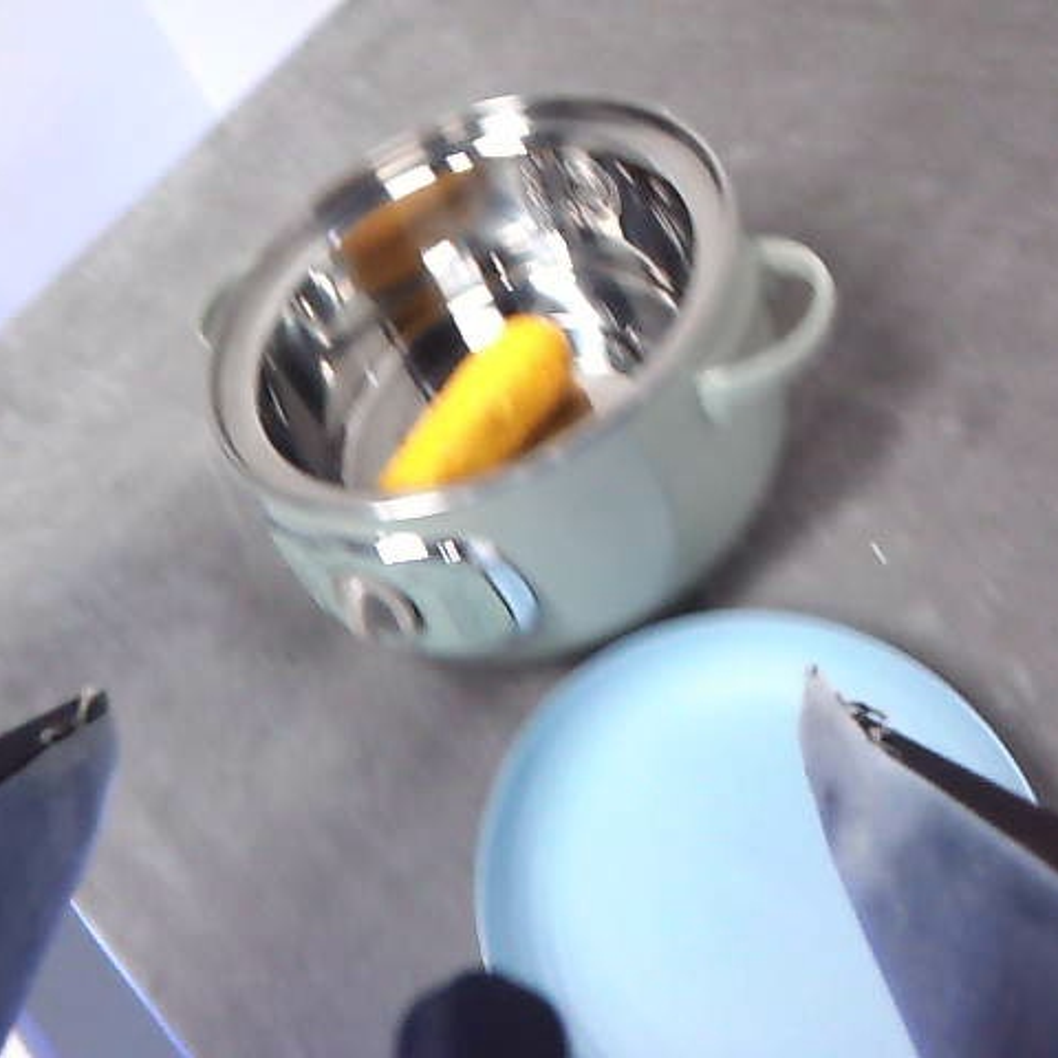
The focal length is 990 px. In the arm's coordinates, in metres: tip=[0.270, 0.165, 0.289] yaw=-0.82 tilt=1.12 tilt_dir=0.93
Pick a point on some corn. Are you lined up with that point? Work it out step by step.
Corn: at (483, 402)
Going straight down, the gripper lands: below the image
Error right in the image ≈ -0.052 m
Error up in the image ≈ 0.266 m
Image right, in the arm's axes = (cos(yaw), sin(yaw)) = (cos(-0.82), sin(-0.82)) = (0.682, -0.731)
Image up, in the arm's axes = (-sin(yaw), cos(yaw)) = (0.731, 0.682)
Move = error right × image right + error up × image up = -0.052 × (0.682, -0.731) + 0.266 × (0.731, 0.682) = (0.159, 0.219) m
New position = tip + move = (0.270, 0.165) + (0.159, 0.219) = (0.429, 0.384) m
Distance to move = √(0.159² + 0.219²) = 0.271 m
Lined up (within 0.02 m)? 0.271 ≥ 0.02, so no
